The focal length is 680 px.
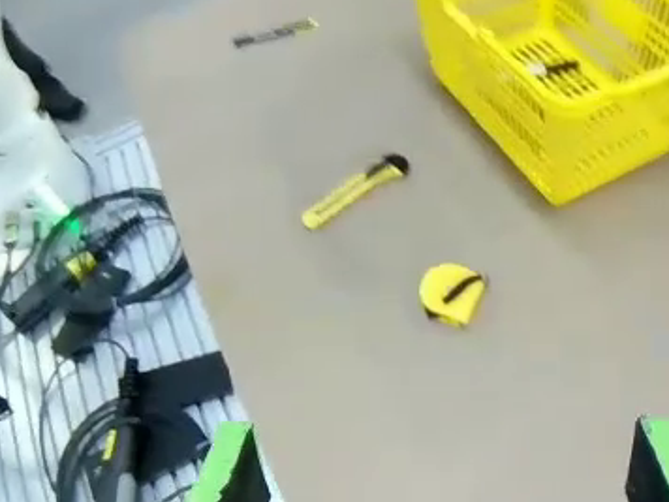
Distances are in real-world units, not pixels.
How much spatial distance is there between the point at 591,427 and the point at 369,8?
0.718 metres

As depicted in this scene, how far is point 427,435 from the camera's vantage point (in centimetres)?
60.8

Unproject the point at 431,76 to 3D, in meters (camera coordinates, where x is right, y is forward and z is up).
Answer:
(0.127, 0.893, 0.235)

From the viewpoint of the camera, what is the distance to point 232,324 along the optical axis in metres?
0.718

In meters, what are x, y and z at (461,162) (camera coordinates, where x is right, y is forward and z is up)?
(0.149, 0.793, 0.105)

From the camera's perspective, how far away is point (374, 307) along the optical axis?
0.699 m

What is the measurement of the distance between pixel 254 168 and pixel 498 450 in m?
0.455

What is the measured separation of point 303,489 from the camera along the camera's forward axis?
59.8 centimetres

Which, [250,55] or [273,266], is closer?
[273,266]

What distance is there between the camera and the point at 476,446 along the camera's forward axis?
1.940ft

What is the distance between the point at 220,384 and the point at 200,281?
0.147 m

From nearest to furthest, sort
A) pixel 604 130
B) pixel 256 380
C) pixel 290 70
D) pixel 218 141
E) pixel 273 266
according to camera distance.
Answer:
pixel 604 130 < pixel 256 380 < pixel 273 266 < pixel 218 141 < pixel 290 70

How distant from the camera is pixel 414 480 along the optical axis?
58.4cm

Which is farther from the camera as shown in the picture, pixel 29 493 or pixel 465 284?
pixel 29 493

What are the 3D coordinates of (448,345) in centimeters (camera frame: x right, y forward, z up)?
(11.0, 65.8, -9.2)

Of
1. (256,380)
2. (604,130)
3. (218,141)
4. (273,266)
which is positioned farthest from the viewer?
(218,141)

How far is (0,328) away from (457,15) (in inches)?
30.65

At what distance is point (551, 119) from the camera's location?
59.9 cm

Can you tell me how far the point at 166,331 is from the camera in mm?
900

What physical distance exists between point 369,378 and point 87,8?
2.850 meters

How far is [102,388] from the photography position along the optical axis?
2.833 feet

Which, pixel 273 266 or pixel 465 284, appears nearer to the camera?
pixel 465 284

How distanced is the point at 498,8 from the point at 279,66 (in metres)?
0.322
